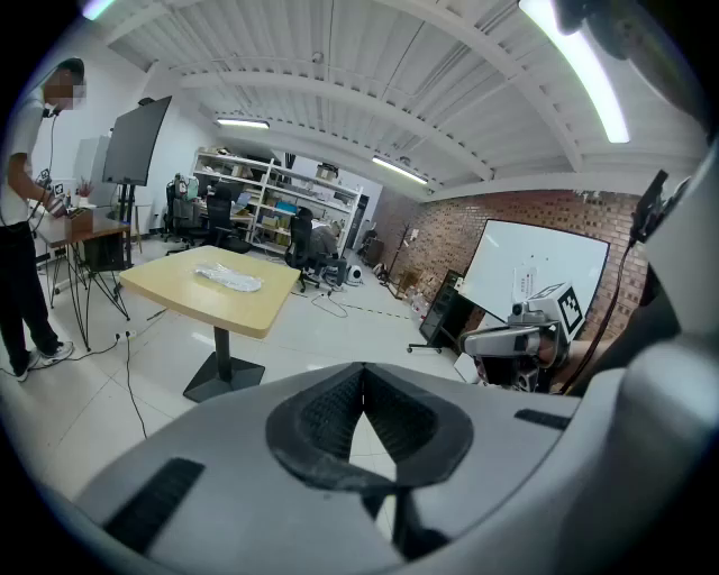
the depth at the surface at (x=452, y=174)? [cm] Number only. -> 296.9
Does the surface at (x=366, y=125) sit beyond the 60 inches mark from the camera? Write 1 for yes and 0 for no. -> 1
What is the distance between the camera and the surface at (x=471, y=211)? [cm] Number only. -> 253.7
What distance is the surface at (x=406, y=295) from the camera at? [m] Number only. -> 3.542
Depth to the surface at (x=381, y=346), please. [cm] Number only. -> 179.5
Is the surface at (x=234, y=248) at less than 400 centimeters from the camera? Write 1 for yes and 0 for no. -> 1
